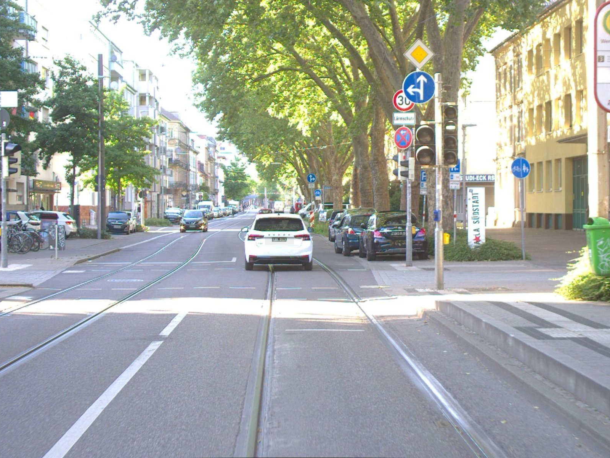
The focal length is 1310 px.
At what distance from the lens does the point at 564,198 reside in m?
74.8

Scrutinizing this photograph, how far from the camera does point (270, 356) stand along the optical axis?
13926mm

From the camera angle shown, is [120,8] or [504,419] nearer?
[504,419]

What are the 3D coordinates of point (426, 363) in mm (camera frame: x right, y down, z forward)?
(1228, 1347, 13209)

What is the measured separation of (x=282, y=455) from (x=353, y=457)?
17.9 inches

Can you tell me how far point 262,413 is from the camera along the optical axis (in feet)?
33.1

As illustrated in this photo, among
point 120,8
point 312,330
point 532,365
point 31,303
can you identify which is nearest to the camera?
point 532,365

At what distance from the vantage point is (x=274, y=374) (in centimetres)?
1261

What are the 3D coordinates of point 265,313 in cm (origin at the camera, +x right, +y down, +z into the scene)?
(-58, 124, 1943)

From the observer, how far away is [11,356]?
13.9 m

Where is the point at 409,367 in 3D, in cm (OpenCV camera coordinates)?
(103, 136, 1298)

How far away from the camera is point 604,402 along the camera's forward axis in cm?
880

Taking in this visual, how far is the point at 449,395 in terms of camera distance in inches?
431

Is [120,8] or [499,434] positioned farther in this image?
[120,8]

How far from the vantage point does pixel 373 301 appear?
2193cm

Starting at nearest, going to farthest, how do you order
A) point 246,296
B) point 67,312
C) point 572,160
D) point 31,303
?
1. point 67,312
2. point 31,303
3. point 246,296
4. point 572,160

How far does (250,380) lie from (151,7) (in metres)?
31.8

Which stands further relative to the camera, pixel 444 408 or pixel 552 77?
pixel 552 77

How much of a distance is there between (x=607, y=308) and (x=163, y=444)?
29.2ft

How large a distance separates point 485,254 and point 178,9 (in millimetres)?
12152

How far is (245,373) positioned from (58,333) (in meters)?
5.02

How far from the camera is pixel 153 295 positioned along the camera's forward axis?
23.5 metres

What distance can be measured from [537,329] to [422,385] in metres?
2.11
